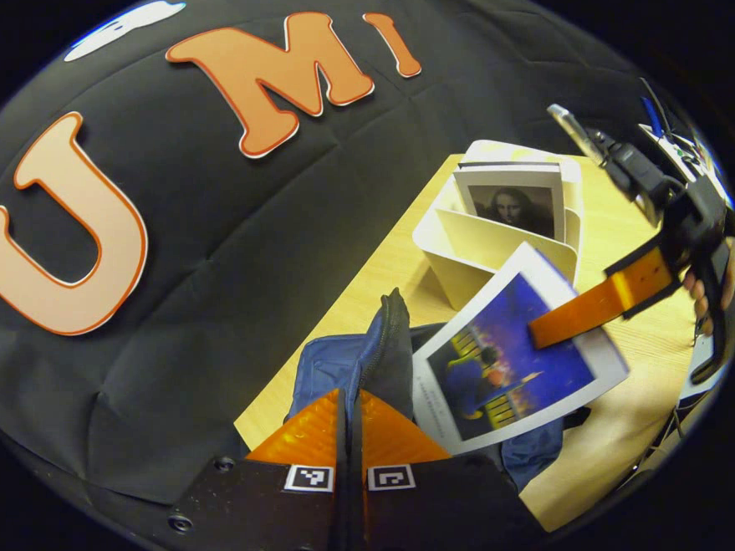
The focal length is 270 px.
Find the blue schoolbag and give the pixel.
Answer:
(383,344)

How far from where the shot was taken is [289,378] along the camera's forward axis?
543mm

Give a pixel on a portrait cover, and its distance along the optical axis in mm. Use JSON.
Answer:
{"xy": [512, 198], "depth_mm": 338}

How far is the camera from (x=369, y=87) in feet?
1.48

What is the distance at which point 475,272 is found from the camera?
332mm

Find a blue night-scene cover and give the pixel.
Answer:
(516, 352)

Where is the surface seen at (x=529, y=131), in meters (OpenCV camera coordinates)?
(0.676, -0.656, 0.780)

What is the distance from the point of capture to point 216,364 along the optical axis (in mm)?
420

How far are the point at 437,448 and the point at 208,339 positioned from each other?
17.45 inches

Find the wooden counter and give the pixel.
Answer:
(641,352)

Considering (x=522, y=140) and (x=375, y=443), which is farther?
(x=522, y=140)

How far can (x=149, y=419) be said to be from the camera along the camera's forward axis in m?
0.30

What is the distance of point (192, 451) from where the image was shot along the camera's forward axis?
1.251ft

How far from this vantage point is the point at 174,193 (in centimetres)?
27.3

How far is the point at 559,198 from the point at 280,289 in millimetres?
497

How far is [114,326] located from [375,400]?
0.40 m

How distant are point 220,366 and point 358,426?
45.3 cm

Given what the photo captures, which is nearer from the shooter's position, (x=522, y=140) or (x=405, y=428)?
(x=405, y=428)

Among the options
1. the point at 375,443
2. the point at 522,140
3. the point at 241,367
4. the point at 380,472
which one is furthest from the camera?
the point at 522,140

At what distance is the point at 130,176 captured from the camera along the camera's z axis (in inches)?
8.44

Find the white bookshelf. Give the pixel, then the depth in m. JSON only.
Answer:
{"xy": [492, 243], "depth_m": 0.402}

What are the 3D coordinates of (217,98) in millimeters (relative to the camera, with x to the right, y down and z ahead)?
(-199, -289, 251)
